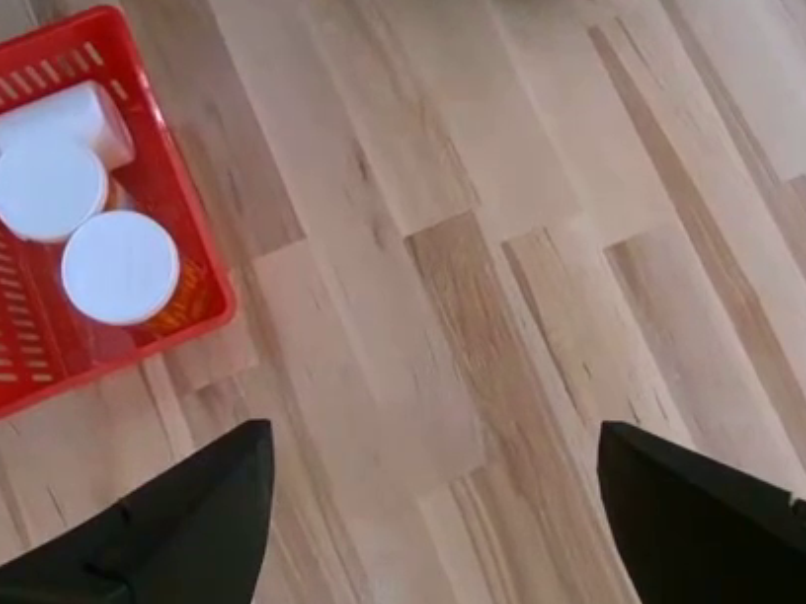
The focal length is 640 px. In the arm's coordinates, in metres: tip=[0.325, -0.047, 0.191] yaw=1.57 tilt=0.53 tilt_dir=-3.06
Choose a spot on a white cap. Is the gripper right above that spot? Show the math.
White cap: at (121, 261)
Where the gripper would land: (426, 446)
Offset right in the image ≈ -0.118 m
Offset up in the image ≈ 0.071 m
Image right, in the arm's axes = (cos(yaw), sin(yaw)) = (cos(1.57), sin(1.57)) = (0.001, 1.000)
Image up, in the arm's axes = (-sin(yaw), cos(yaw)) = (-1.000, 0.001)
Move = offset right * image right + offset up * image up = -0.118 * (0.001, 1.000) + 0.071 * (-1.000, 0.001) = (-0.071, -0.118) m
Target = tip + move = (0.325, -0.047) + (-0.071, -0.118) = (0.254, -0.165) m
Distance to move = sqrt((-0.071)^2 + (-0.118)^2) = 0.138 m
Lined up (within 0.02 m)? 0.138 >= 0.02, so no
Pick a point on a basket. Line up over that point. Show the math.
Basket: at (32, 350)
Where the gripper would land: (426, 446)
Offset right in the image ≈ -0.184 m
Offset up in the image ≈ 0.044 m
Image right, in the arm's axes = (cos(yaw), sin(yaw)) = (cos(1.57), sin(1.57)) = (0.001, 1.000)
Image up, in the arm's axes = (-sin(yaw), cos(yaw)) = (-1.000, 0.001)
Move = offset right * image right + offset up * image up = -0.184 * (0.001, 1.000) + 0.044 * (-1.000, 0.001) = (-0.044, -0.184) m
Target = tip + move = (0.325, -0.047) + (-0.044, -0.184) = (0.281, -0.231) m
Distance to move = sqrt((-0.044)^2 + (-0.184)^2) = 0.189 m
Already lined up (within 0.02 m)? 0.189 >= 0.02, so no
